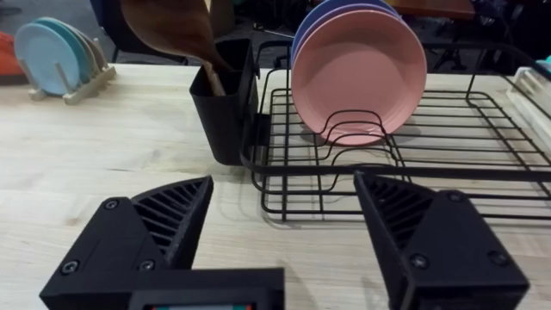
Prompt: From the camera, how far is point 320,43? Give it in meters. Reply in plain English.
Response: Relative to the camera, point 320,43 sits at a depth of 0.404 m.

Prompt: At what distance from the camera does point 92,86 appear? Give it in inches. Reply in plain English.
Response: The camera is separated from point 92,86 by 22.5 in.

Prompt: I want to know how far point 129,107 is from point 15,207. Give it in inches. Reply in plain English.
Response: Point 129,107 and point 15,207 sit about 8.9 in from each other.

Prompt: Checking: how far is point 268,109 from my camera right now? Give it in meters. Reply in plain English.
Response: The camera is separated from point 268,109 by 0.526 m.

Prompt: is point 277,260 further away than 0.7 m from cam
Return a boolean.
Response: false

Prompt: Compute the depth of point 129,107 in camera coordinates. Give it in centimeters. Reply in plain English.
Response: Point 129,107 lies at roughly 53.4 cm from the camera.

